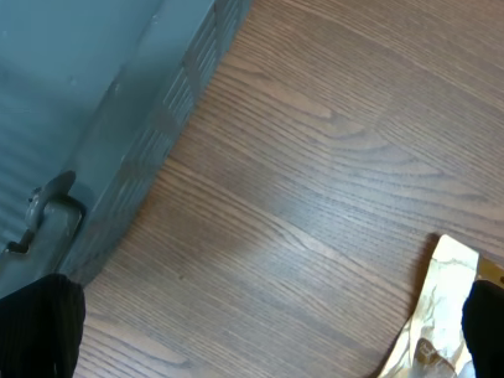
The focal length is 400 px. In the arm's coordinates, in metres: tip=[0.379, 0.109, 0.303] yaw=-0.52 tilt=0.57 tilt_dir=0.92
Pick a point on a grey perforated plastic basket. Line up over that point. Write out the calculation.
Grey perforated plastic basket: pixel (52, 35)
Spot straight below the gripper: (244, 223)
Error right in the picture ~ -0.195 m
Error up in the picture ~ 0.186 m
Picture right, in the arm's axes = (cos(yaw), sin(yaw)) = (cos(-0.52), sin(-0.52)) = (0.868, -0.497)
Picture up, in the arm's axes = (-sin(yaw), cos(yaw)) = (0.497, 0.868)
Move = error right * picture right + error up * picture up = -0.195 * (0.868, -0.497) + 0.186 * (0.497, 0.868) = (-0.077, 0.258) m
Goal = tip + move = (0.379, 0.109) + (-0.077, 0.258) = (0.302, 0.367) m
Distance to move = sqrt((-0.077)**2 + 0.258**2) = 0.269 m
Lined up before the move (within 0.02 m)? 0.269 >= 0.02, so no
